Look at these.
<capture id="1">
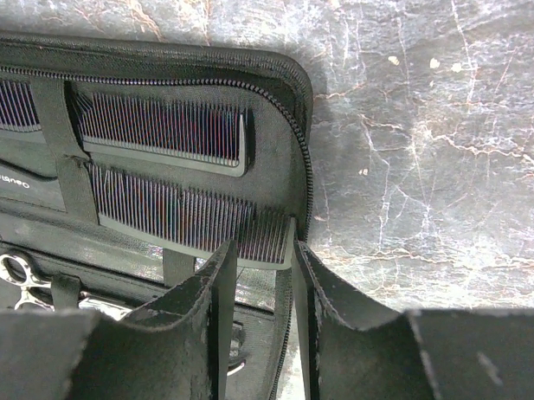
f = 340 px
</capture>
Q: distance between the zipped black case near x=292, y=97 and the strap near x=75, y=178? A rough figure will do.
5 inches
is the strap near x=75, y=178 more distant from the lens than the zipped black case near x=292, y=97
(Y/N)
Y
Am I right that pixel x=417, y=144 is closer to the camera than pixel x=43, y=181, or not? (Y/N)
Y
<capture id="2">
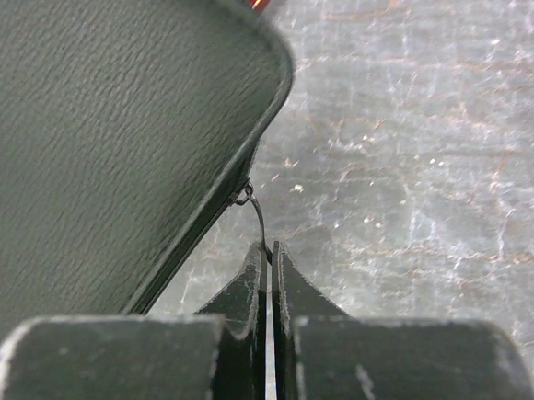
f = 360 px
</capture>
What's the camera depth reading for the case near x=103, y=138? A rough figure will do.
5 inches
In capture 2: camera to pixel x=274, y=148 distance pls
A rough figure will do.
13 inches
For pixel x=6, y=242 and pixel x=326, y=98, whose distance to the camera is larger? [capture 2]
pixel x=326, y=98
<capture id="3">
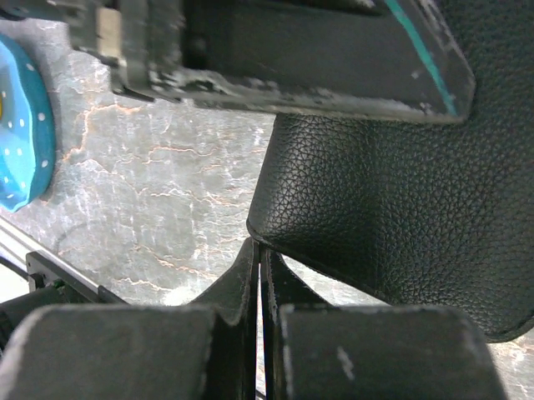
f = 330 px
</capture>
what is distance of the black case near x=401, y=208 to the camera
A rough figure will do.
4 inches
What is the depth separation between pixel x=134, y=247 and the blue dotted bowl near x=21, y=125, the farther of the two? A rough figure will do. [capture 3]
2 inches
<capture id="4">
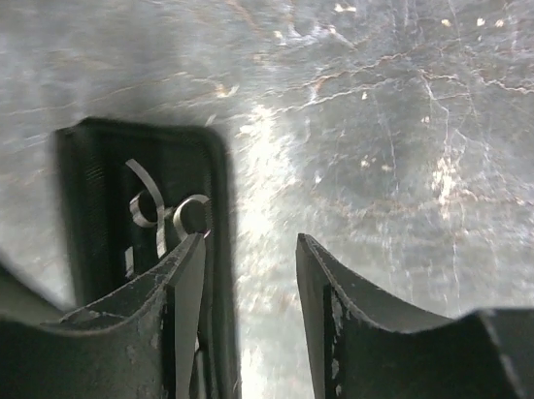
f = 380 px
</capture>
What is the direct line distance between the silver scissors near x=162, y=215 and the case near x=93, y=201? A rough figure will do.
2 inches
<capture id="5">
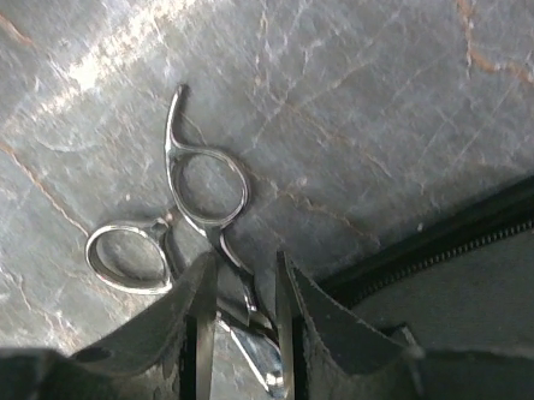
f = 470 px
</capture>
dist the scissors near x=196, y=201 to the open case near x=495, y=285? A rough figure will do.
4 inches
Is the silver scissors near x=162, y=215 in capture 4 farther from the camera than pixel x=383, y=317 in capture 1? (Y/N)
Y
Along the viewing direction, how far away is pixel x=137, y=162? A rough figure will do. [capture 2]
5 inches
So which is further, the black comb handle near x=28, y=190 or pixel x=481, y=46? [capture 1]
the black comb handle near x=28, y=190
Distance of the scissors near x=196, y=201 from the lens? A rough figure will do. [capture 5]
6 inches
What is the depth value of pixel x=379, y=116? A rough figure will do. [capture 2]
13 inches
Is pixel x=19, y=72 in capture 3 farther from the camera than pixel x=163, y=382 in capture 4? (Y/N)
Y
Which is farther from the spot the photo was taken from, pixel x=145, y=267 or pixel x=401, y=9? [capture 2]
pixel x=401, y=9
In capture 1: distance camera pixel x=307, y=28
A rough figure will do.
5 inches
